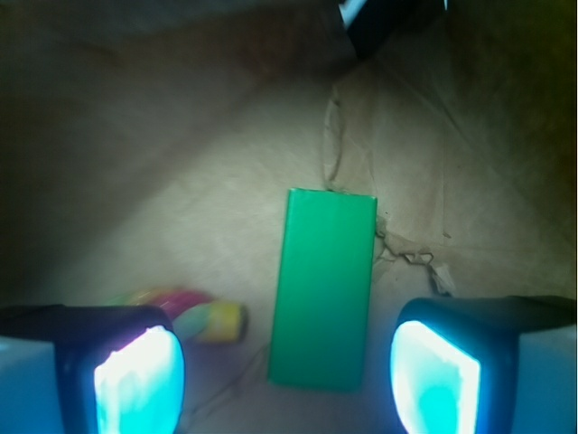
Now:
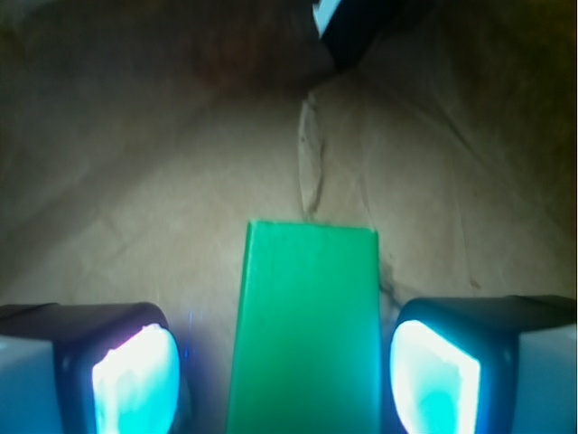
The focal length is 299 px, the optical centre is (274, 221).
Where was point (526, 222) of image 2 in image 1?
[496, 191]
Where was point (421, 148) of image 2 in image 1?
[419, 129]
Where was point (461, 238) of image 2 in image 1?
[441, 201]
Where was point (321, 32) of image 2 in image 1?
[346, 27]
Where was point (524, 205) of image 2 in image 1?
[496, 178]
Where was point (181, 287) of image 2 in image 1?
[237, 230]
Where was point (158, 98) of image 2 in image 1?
[214, 84]
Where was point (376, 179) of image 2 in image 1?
[380, 153]
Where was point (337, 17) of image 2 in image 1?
[359, 16]
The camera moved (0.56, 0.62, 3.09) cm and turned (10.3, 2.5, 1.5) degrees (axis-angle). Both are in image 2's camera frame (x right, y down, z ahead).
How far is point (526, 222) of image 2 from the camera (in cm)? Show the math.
In image 1: (496, 191)
Lens distortion: too large to triangulate
Depth by eye ~ 8.3 cm
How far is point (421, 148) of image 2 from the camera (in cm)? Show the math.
In image 1: (419, 129)
Lens distortion: small
With the camera's turn undone = (419, 129) rotated by (-10.3, -2.5, -1.5) degrees = (396, 183)
Parallax in y = 183 - 148 = 35 px
Pixels from centre = 183 - 221 = -38 px
Depth = (focal length * move down - pixels from centre * move ahead) / parallax = (299 * 0.62 - (-38) * 3.09) / 35 = (185.38 - (-117.42)) / 35 = 302.8 / 35 = 8.7 cm
